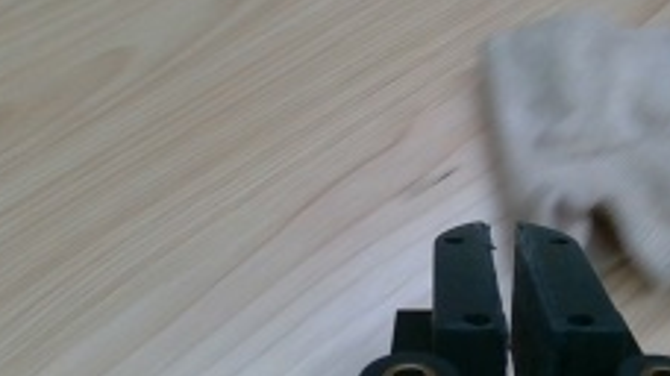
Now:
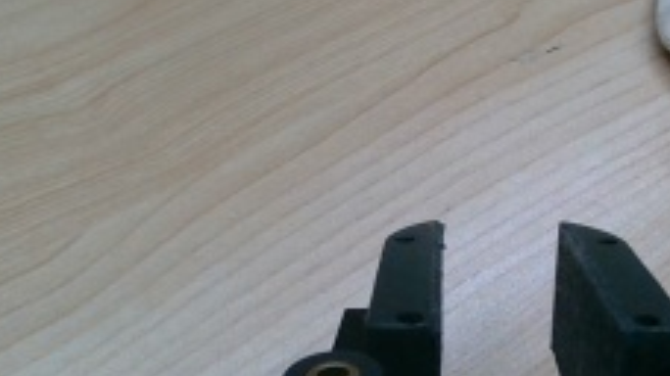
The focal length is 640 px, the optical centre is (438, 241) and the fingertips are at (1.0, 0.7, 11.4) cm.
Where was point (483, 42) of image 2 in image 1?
[365, 172]
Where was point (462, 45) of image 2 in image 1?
[342, 177]
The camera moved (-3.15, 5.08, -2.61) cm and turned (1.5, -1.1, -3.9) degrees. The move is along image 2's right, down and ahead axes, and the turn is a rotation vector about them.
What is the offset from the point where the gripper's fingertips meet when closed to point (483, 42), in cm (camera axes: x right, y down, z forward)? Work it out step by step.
In image 1: (365, 172)
Lens distortion: small
Without the rotation = (365, 172) rotated by (-1.5, 1.1, 3.9) degrees = (382, 185)
Disparity in y = 185 - 42 = 143 px
Pixels from centre = 185 - 241 = -56 px
Depth = (focal length * move down - pixels from centre * move ahead) / disparity = (640 * 5.08 - (-56) * (-2.61)) / 143 = (3251.2 - 146.16) / 143 = 3105.04 / 143 = 21.7 cm
Right of the camera = (x - centre x) * depth / focal length = (483 - 438) * 21.7 / 640 = 1.5 cm
Down from the camera = (y - centre y) * depth / focal length = (42 - 241) * 21.7 / 640 = -6.7 cm
From the fingertips = (right, down, depth) - fingertips = (1.5, -6.7, 21.7) - (1.0, 0.7, 11.4) = (0.5, -7.4, 10.3) cm
Is that point where the fingertips would close? no
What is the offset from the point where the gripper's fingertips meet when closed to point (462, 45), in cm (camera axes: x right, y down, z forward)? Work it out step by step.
In image 1: (342, 177)
Lens distortion: small
Without the rotation = (342, 177) rotated by (-1.5, 1.1, 3.9) degrees = (359, 188)
Disparity in y = 188 - 45 = 143 px
Pixels from centre = 188 - 241 = -53 px
Depth = (focal length * move down - pixels from centre * move ahead) / disparity = (640 * 5.08 - (-53) * (-2.61)) / 143 = (3251.2 - 138.33) / 143 = 3112.87 / 143 = 21.8 cm
Right of the camera = (x - centre x) * depth / focal length = (462 - 438) * 21.8 / 640 = 0.8 cm
Down from the camera = (y - centre y) * depth / focal length = (45 - 241) * 21.8 / 640 = -6.7 cm
From the fingertips = (right, down, depth) - fingertips = (0.8, -6.7, 21.8) - (1.0, 0.7, 11.4) = (-0.2, -7.4, 10.4) cm
Is that point where the fingertips would close? no
